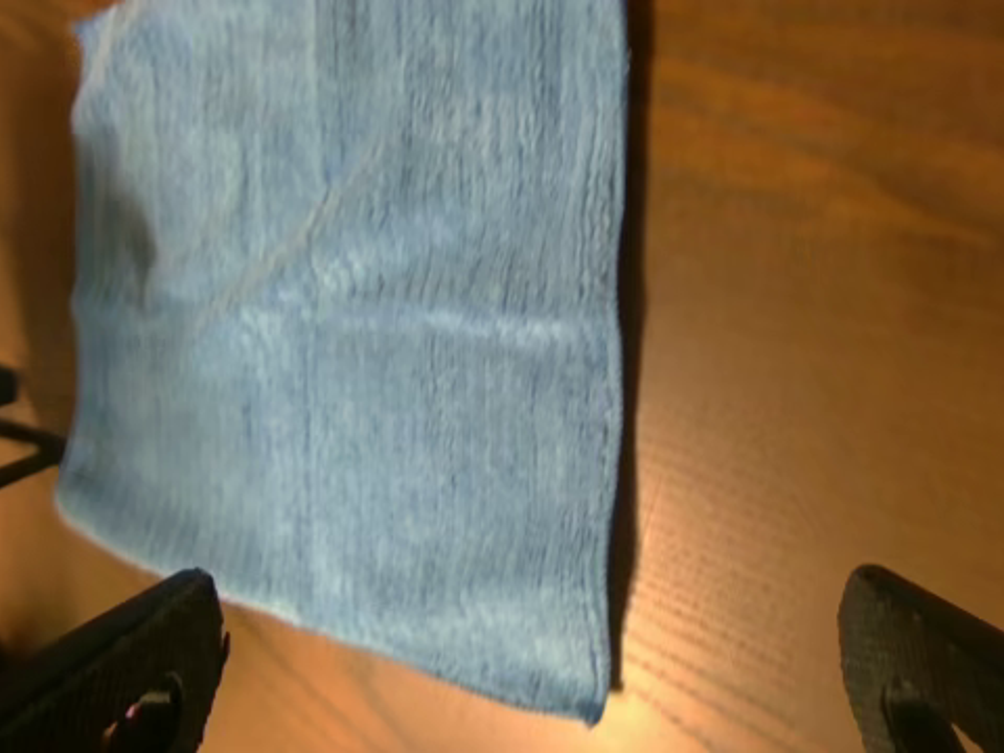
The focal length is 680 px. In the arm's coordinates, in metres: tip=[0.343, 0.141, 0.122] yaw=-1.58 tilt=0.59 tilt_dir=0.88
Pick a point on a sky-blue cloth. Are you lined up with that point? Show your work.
Sky-blue cloth: at (344, 446)
Where the gripper would land: (721, 458)
Error right in the picture ~ -0.157 m
Error up in the picture ~ -0.009 m
Picture right, in the arm's axes = (cos(yaw), sin(yaw)) = (cos(-1.58), sin(-1.58)) = (-0.009, -1.000)
Picture up, in the arm's axes = (-sin(yaw), cos(yaw)) = (1.000, -0.009)
Move = error right * picture right + error up * picture up = -0.157 * (-0.009, -1.000) + (-0.009) * (1.000, -0.009) = (-0.008, 0.157) m
Goal = tip + move = (0.343, 0.141) + (-0.008, 0.157) = (0.335, 0.298) m
Length of the move = sqrt((-0.008)**2 + 0.157**2) = 0.157 m
Lined up (within 0.02 m)? 0.157 >= 0.02, so no
